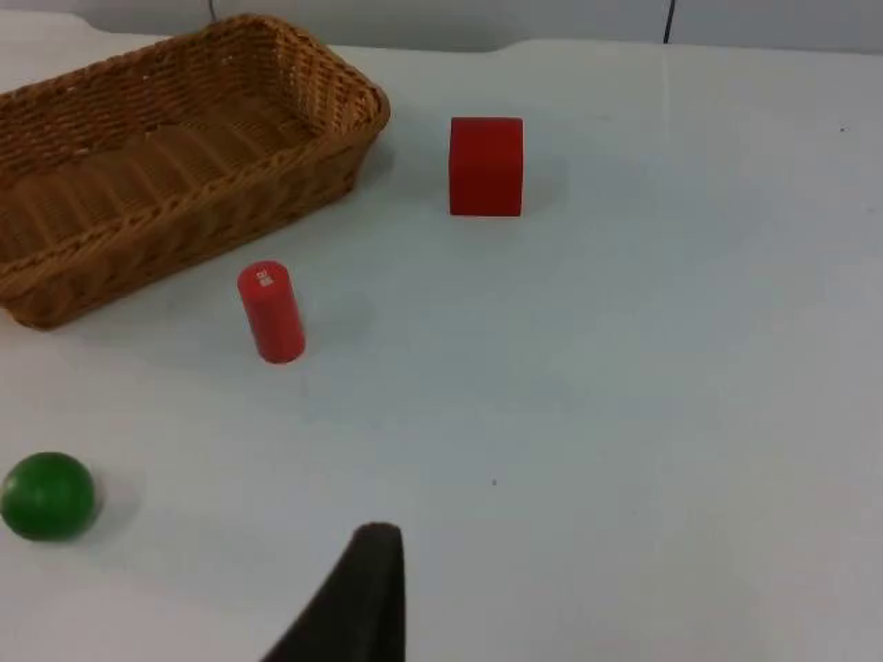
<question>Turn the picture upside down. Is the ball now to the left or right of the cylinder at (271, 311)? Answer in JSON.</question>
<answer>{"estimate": "right"}</answer>
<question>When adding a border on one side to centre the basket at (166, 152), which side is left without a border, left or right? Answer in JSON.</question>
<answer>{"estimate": "right"}</answer>
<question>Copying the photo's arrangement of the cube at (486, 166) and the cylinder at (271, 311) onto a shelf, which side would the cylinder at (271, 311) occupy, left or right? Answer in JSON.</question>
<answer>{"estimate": "left"}</answer>
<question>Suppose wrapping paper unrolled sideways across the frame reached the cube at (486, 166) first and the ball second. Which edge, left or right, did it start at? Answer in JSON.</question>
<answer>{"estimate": "right"}</answer>
